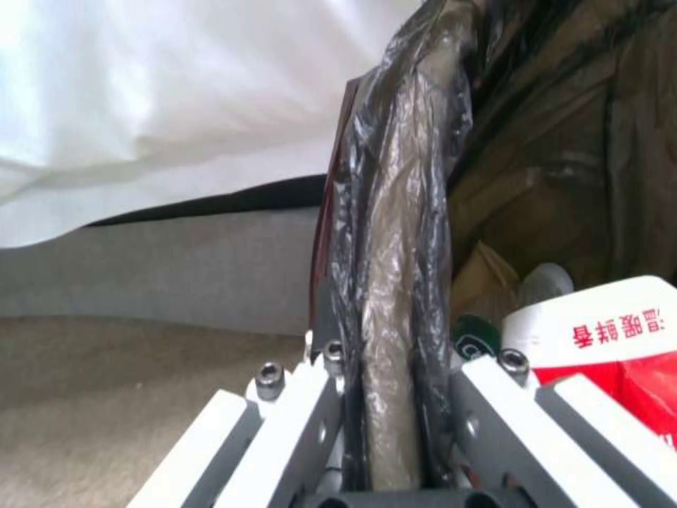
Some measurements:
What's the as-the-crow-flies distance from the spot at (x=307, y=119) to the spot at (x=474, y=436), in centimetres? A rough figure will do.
20
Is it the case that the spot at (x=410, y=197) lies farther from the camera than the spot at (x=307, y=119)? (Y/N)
N.
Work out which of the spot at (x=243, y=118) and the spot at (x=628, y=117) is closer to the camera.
spot at (x=628, y=117)
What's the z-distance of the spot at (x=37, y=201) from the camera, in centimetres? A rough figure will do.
28
